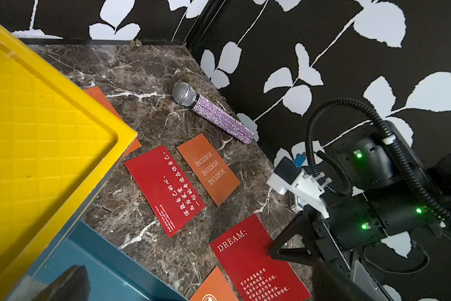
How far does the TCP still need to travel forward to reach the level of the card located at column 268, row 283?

16 centimetres

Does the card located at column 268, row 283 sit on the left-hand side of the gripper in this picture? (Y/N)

N

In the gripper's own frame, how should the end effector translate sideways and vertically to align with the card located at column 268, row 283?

11 centimetres to the right / 25 centimetres down

